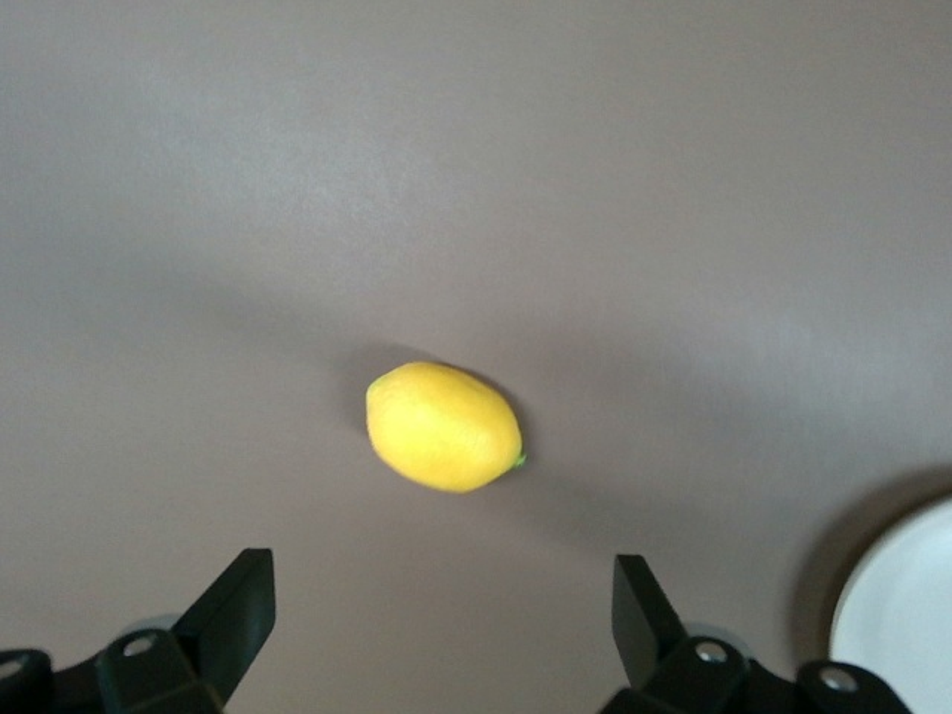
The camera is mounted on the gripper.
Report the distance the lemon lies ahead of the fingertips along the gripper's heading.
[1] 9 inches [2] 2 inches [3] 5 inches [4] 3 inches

3

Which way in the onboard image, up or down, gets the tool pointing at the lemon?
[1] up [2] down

1

